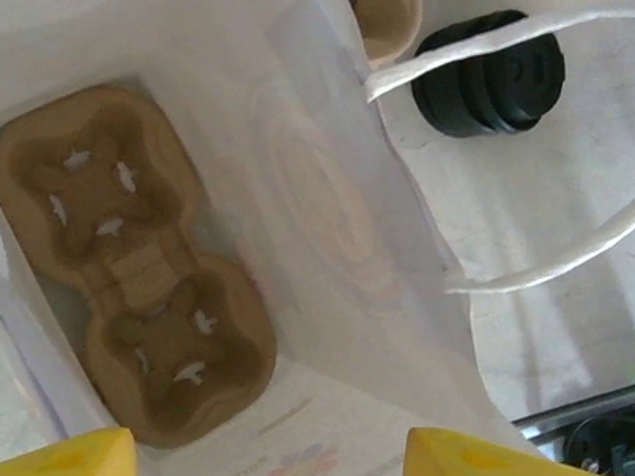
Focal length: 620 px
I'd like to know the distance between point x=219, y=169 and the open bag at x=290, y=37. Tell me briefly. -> The vector from point x=219, y=169 to the open bag at x=290, y=37 has a length of 14.8 cm.
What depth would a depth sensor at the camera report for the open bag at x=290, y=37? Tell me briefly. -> The camera is separated from the open bag at x=290, y=37 by 20.3 cm.
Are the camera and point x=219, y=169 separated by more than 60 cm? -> No.
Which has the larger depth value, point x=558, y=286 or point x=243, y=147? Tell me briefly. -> Seen from the camera, of point x=558, y=286 and point x=243, y=147 the further one is point x=558, y=286.
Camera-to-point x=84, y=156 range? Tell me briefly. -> From where the picture was taken, point x=84, y=156 is about 38.6 cm away.
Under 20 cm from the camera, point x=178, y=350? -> No.
